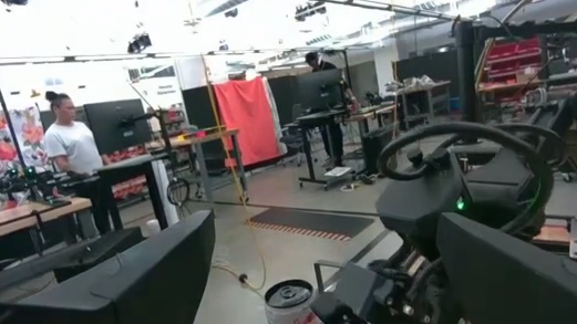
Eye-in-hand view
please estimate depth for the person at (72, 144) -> 2.953 meters.
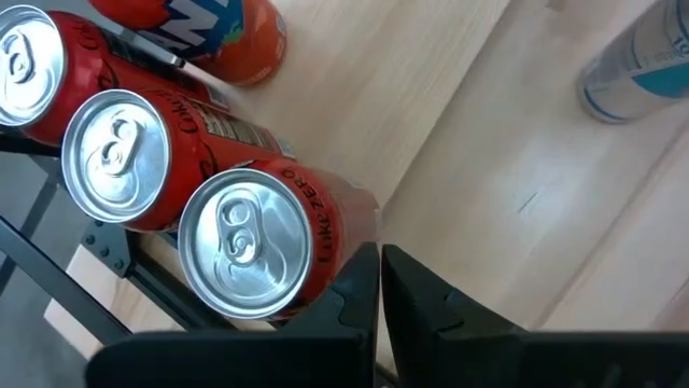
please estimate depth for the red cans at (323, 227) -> 0.121 meters.
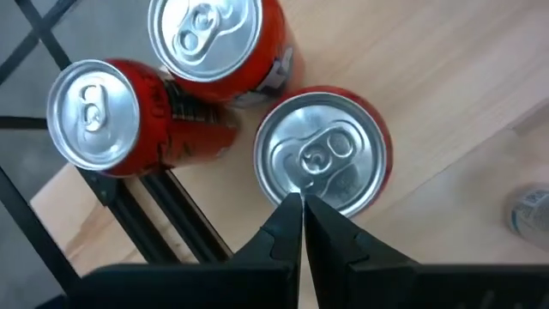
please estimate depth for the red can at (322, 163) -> 0.124 meters.
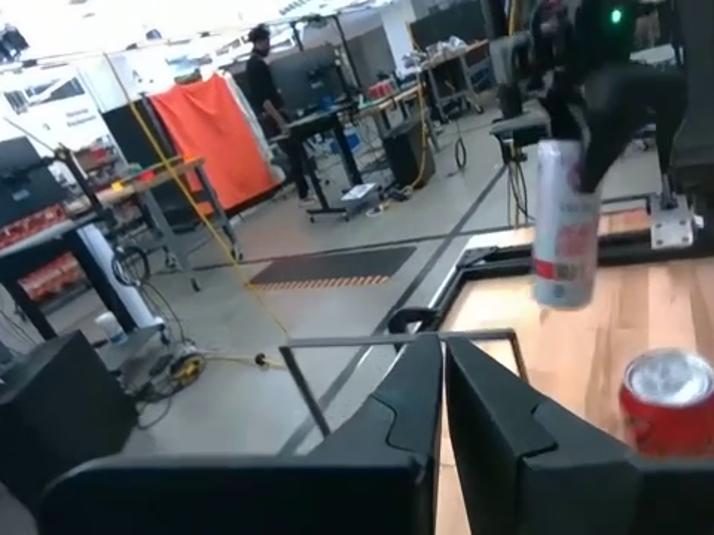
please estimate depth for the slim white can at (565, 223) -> 0.414 meters.
